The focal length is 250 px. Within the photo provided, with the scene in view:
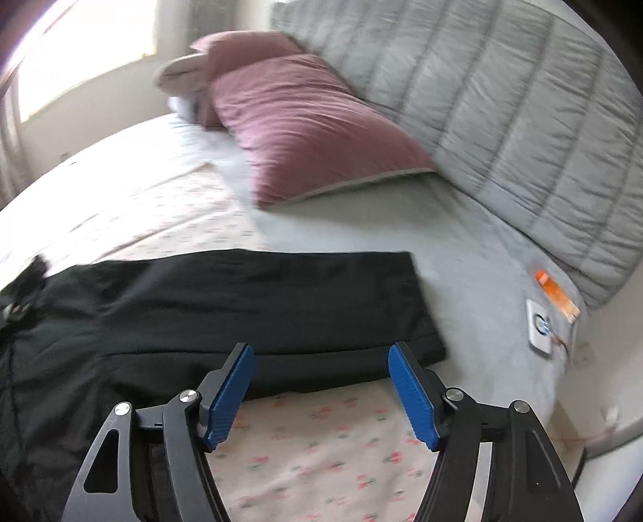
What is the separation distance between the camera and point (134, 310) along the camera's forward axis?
0.222m

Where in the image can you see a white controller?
[543, 325]

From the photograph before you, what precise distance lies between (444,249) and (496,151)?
0.881 feet

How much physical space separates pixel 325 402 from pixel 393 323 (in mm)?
112

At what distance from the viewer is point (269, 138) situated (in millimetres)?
421

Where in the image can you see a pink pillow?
(306,128)

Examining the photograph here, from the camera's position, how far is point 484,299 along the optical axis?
329 mm

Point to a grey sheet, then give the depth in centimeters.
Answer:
(474, 280), 35.2 centimeters

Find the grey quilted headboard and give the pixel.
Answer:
(502,100)

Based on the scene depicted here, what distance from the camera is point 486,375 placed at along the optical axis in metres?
0.251

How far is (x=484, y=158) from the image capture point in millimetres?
407

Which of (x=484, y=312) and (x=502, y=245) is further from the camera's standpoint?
(x=502, y=245)

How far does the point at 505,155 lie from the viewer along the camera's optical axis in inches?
14.23

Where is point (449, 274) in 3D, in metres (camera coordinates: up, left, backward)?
(0.006, -0.202, -0.356)

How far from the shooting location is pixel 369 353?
0.233m

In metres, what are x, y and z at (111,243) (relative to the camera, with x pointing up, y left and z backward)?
(0.062, 0.378, -0.326)

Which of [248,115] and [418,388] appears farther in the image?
[248,115]

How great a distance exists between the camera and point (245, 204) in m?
0.416

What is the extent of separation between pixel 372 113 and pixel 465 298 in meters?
0.432

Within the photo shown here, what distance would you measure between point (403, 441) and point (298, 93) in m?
0.687

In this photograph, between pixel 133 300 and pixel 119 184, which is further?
pixel 119 184
